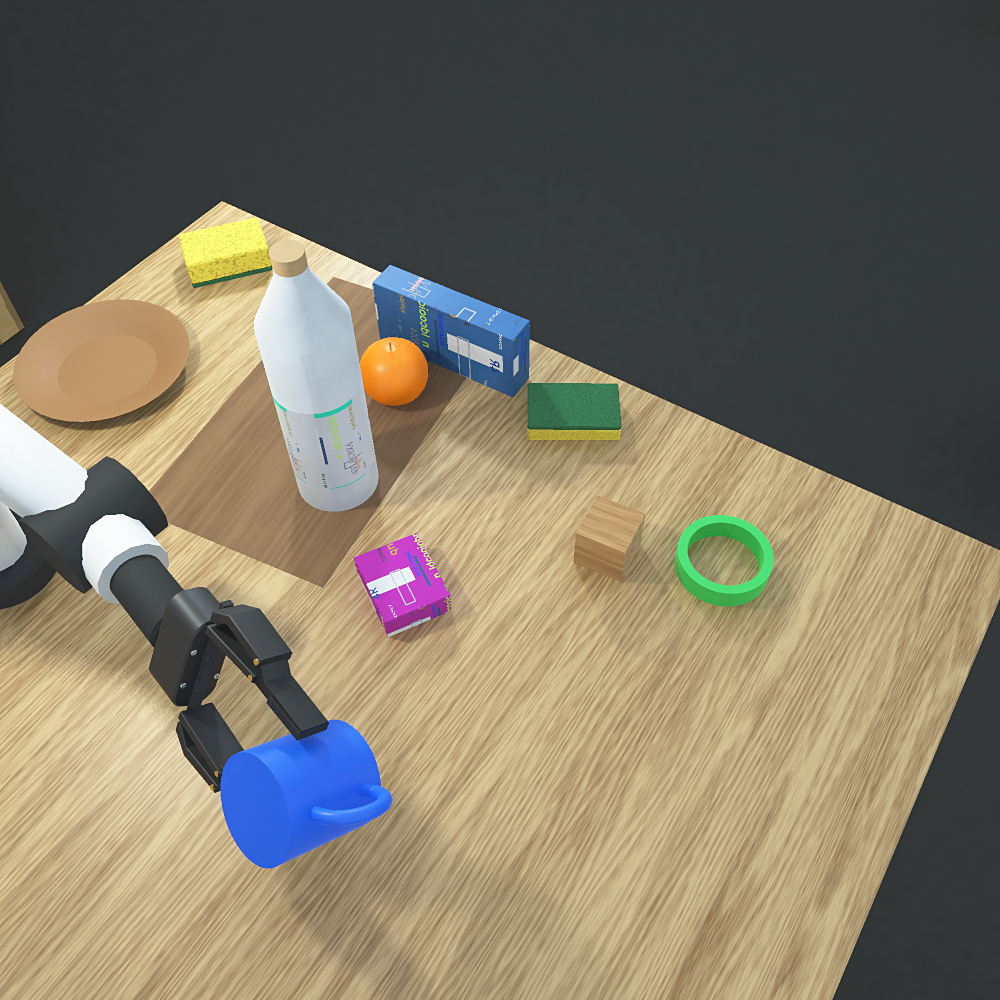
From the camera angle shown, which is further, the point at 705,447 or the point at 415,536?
the point at 705,447

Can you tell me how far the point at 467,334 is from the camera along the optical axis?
112.0 cm

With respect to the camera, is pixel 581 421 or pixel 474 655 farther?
pixel 581 421

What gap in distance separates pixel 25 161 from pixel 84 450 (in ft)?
6.363

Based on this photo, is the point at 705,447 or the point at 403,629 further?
the point at 705,447

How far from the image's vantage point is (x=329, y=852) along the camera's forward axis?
0.845 m

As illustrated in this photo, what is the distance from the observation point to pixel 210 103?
2.825 metres

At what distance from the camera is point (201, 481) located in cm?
108.9

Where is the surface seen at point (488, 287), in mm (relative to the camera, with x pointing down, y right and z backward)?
(-500, -27, -2340)

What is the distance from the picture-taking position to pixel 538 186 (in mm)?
2574

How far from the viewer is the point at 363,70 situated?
2922mm

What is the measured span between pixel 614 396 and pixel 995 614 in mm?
1064

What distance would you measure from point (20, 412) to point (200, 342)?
22.0cm

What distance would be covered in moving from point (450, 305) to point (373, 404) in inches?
5.73

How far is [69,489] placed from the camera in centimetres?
82.2

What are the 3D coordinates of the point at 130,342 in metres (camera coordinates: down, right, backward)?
(-0.192, -0.451, -1.216)

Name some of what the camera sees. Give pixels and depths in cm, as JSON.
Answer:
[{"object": "box", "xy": [403, 584], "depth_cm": 97.2}]

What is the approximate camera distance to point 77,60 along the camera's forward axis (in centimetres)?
297.2
